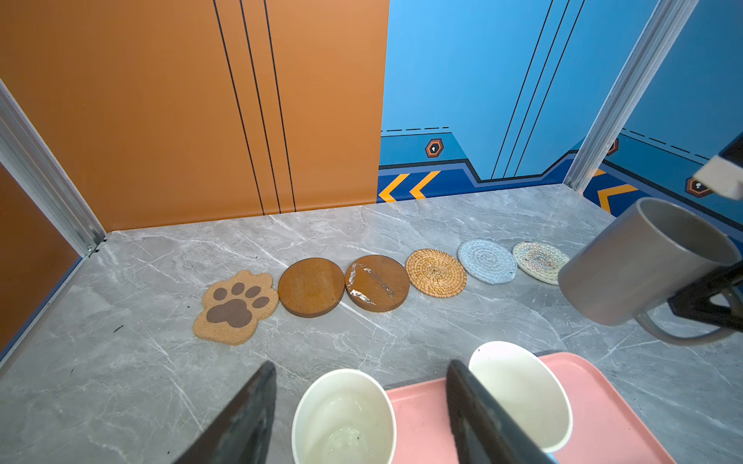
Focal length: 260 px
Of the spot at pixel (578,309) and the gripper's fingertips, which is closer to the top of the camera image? The spot at pixel (578,309).
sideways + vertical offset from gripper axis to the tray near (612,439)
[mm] Right by 282mm, down by 239mm.
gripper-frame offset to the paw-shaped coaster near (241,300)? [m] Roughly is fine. Left by 0.18m, down by 0.19m, forward by 0.26m.
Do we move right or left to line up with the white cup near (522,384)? Right.
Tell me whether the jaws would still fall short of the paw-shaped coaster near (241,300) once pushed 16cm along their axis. Yes.
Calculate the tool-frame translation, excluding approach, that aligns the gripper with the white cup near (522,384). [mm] Right by 164mm, down by 162mm.
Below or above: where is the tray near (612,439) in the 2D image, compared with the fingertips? Below.
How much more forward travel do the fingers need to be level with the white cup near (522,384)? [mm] Around 105mm.
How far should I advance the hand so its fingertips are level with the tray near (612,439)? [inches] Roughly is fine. Around 4in.
